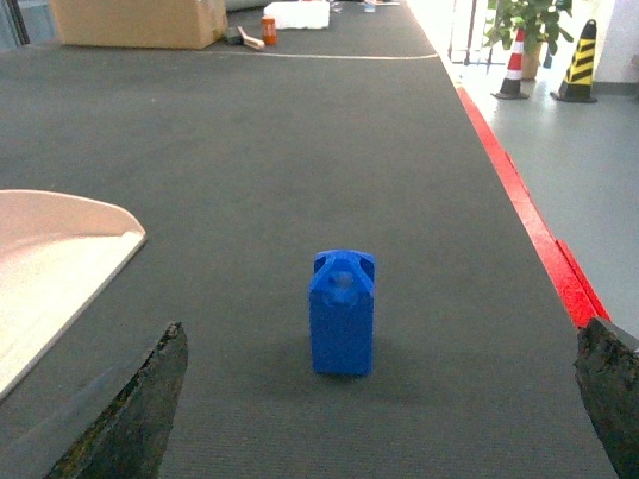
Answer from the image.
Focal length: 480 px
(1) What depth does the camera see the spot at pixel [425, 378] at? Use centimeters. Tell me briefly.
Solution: The spot at pixel [425, 378] lies at roughly 34.7cm from the camera.
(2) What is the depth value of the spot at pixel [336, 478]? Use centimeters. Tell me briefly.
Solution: From where the picture was taken, the spot at pixel [336, 478] is about 28.7cm away.
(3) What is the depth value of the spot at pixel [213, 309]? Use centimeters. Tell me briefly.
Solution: The spot at pixel [213, 309] is at a depth of 42.6cm.
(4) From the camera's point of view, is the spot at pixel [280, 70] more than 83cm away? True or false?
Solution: true
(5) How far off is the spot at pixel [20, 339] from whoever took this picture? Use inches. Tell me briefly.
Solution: Seen from the camera, the spot at pixel [20, 339] lies at a depth of 15.4in.
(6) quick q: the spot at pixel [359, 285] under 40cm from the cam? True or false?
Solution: true
